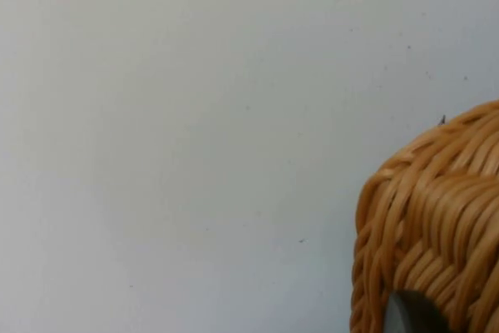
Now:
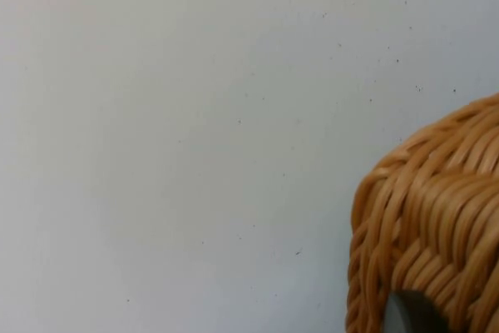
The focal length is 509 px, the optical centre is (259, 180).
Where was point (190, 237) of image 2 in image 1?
[193, 232]
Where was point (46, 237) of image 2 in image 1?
[50, 231]
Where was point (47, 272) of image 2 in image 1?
[52, 265]
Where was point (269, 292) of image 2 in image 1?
[271, 287]
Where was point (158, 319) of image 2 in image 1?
[161, 312]
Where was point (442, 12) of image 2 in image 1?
[448, 8]
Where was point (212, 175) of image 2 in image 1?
[216, 170]
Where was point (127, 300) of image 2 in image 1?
[131, 294]
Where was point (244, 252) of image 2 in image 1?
[246, 247]
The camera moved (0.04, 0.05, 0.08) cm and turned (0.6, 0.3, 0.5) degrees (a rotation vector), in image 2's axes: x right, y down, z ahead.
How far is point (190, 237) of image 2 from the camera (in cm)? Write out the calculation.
In image 1: (193, 232)
Lens distortion: small
Corrected for the turn = (193, 232) rotated by (-0.6, -0.3, -0.5) degrees = (191, 238)
Shift in x = 191 - 190 = 1 px, too small to triangulate
Depth by eye ~ 26.2 cm
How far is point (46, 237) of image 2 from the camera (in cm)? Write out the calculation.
In image 1: (50, 231)
Lens distortion: small
Corrected for the turn = (50, 231) rotated by (-0.6, -0.3, -0.5) degrees = (47, 238)
Shift in x = 47 - 46 = 1 px, too small to triangulate
Depth by eye ~ 22.4 cm
